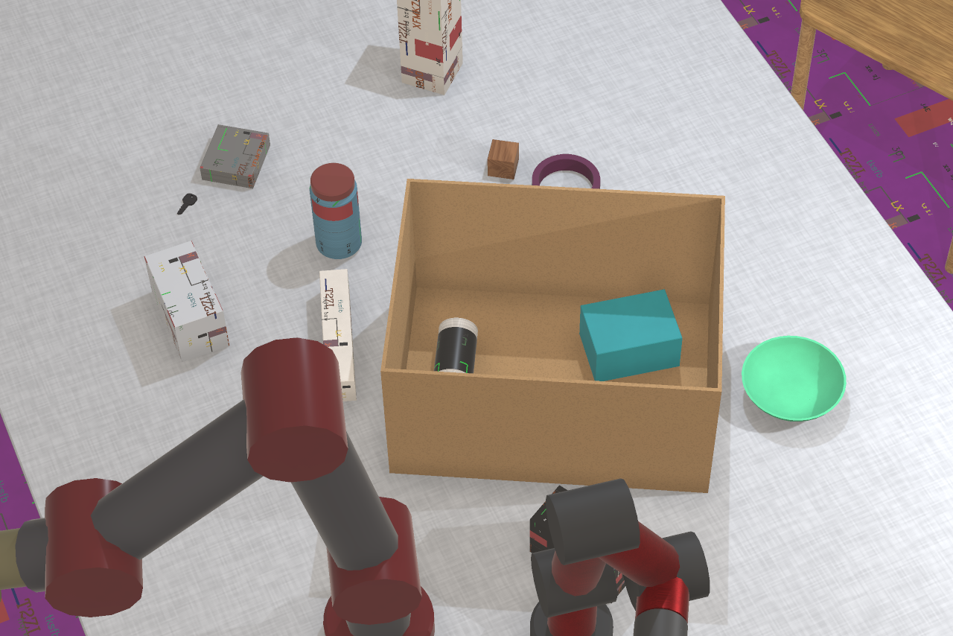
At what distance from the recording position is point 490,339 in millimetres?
2774

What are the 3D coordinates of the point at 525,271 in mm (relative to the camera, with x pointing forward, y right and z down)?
(2781, 64, -61)

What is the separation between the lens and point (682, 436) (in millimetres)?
2533

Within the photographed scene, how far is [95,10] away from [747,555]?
4.308 ft

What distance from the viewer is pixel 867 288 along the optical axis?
9.249ft

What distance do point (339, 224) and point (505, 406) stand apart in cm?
42.4

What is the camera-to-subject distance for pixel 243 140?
116.55 inches

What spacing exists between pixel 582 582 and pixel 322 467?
14.07 inches

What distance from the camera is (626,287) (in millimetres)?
2791

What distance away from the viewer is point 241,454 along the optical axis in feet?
6.935

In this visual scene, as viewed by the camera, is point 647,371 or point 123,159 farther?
point 123,159

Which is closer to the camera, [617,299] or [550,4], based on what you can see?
[617,299]

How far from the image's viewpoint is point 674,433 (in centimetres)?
252.9

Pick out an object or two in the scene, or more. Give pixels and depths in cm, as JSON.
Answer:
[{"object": "cube", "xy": [502, 159], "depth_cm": 291.8}]

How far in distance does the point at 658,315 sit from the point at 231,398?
56.3cm

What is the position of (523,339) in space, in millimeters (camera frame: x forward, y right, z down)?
(2773, 61, 28)

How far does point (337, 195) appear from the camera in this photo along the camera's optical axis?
9.040 ft

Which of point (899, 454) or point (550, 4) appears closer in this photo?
point (899, 454)
